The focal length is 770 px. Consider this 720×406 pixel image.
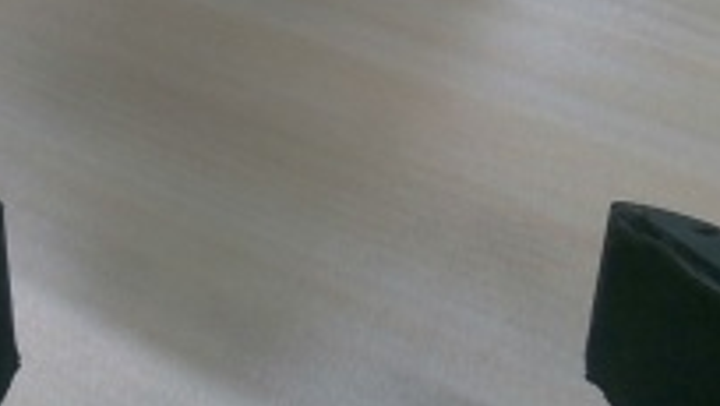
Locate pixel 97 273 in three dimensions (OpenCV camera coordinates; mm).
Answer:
(-47, 13, 131)

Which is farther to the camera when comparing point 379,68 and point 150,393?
point 379,68

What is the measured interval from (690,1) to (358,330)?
0.118 meters

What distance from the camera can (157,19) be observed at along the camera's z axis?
0.169 metres

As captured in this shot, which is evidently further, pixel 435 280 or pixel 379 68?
pixel 379 68

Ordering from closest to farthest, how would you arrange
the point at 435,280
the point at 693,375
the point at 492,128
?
the point at 693,375 < the point at 435,280 < the point at 492,128

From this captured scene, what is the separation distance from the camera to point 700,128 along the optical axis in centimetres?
16.9

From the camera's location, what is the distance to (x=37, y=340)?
0.403 feet

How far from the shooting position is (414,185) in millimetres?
152

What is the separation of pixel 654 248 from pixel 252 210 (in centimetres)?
7.5

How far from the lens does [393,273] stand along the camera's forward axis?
0.459ft

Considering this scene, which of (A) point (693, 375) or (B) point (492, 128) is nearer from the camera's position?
(A) point (693, 375)

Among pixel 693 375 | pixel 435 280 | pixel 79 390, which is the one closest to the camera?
pixel 693 375

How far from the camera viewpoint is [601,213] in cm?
15.4

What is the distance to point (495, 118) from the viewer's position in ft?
0.538

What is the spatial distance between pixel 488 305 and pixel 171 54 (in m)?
0.084

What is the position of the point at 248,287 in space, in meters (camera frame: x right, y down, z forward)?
(-0.020, 0.015, 0.134)

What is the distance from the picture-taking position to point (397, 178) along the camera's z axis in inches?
5.99

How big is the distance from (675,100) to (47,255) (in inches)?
5.18

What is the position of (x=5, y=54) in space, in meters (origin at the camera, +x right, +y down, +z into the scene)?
(-0.078, -0.033, 0.158)

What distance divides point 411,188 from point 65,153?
2.69 inches

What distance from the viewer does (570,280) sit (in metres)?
0.144
